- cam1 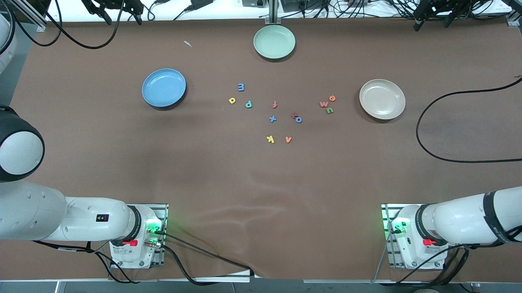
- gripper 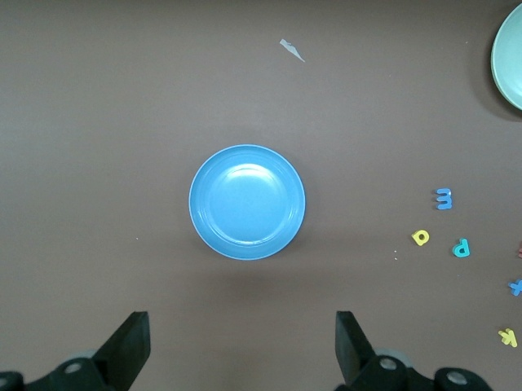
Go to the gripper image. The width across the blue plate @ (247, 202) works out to 20 cm.
